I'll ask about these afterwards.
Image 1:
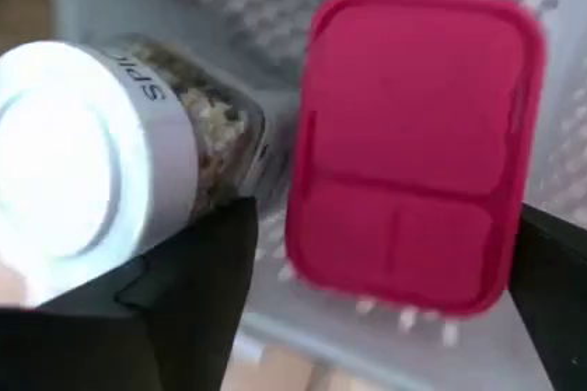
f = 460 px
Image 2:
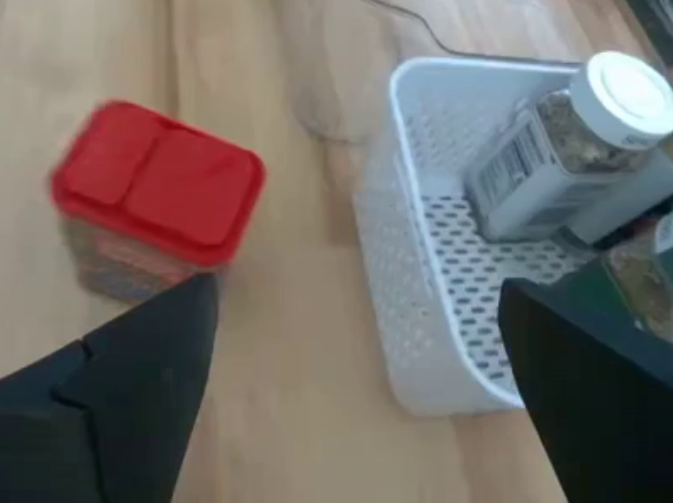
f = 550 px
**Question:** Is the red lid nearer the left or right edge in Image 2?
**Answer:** left

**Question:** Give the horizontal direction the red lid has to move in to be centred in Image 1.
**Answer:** left

